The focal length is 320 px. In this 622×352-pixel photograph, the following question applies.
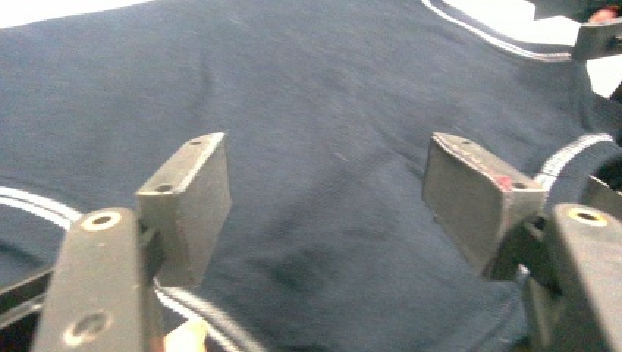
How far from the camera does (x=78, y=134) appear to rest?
169 mm

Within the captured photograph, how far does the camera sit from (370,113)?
0.221m

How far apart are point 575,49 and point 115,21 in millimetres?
329

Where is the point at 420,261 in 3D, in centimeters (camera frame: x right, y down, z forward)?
(5.2, 4.1, 15.3)

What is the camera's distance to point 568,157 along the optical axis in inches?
8.35

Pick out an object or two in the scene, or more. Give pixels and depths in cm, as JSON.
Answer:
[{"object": "cloth", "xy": [316, 132], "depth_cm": 20.1}]

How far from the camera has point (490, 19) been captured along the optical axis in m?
0.369

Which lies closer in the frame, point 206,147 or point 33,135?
point 206,147

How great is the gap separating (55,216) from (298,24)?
0.239 meters

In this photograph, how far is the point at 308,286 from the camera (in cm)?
13.5

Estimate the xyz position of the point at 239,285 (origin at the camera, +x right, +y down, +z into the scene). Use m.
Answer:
(-0.029, 0.045, 0.130)

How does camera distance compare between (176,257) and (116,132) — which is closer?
(176,257)

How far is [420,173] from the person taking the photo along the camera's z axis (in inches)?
7.54

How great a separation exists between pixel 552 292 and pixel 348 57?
9.35 inches

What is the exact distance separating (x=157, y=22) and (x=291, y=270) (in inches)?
8.77

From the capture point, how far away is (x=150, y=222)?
0.073m

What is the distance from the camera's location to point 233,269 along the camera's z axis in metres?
0.135

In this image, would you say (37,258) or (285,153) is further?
(285,153)
